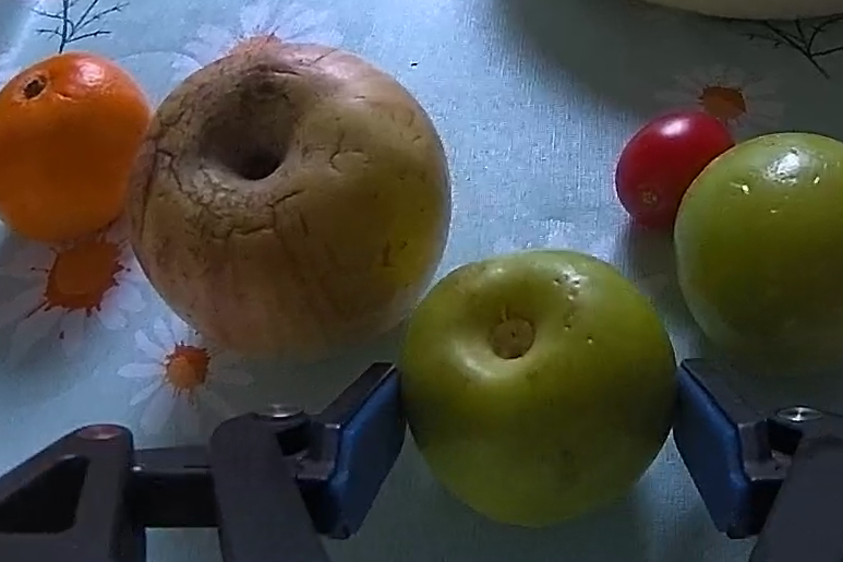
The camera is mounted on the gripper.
Question: Out of the wrinkled yellow apple located at (289, 200) and the small green apple located at (538, 385), which is the smaller object in actual size?
Answer: the small green apple

Question: Is the wrinkled yellow apple located at (289, 200) sitting left or right of the small green apple located at (538, 385) in the photo?
Answer: left

Question: Does the bigger green apple located at (796, 251) need to be pushed right or left to be horizontally centred in the photo?
Answer: left

Question: From the small green apple located at (538, 385), is the bigger green apple located at (796, 251) down or up in the frame?
Answer: up

Question: I need the image direction: is the wrinkled yellow apple located at (289, 200) up or down from the small green apple located at (538, 385) in this shot?
Answer: up

